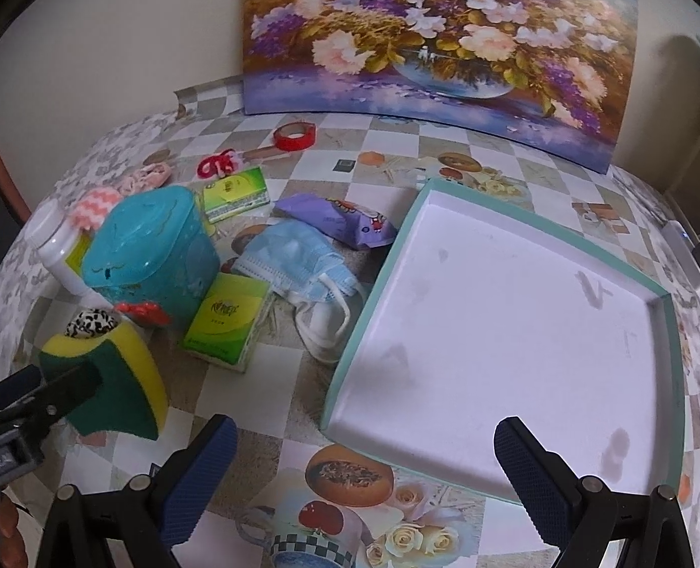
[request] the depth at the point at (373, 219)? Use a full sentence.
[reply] The depth at the point at (373, 219) is 231 millimeters.
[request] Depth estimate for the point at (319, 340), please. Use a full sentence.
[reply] The point at (319, 340) appears at a camera distance of 206 millimeters.
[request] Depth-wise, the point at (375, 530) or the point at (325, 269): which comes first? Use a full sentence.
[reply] Measured from the camera, the closer of the point at (375, 530) and the point at (325, 269) is the point at (375, 530).
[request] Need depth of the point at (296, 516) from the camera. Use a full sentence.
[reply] The range from the camera to the point at (296, 516) is 142 millimeters.
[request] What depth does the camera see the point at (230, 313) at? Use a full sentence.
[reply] The depth at the point at (230, 313) is 196 millimeters.
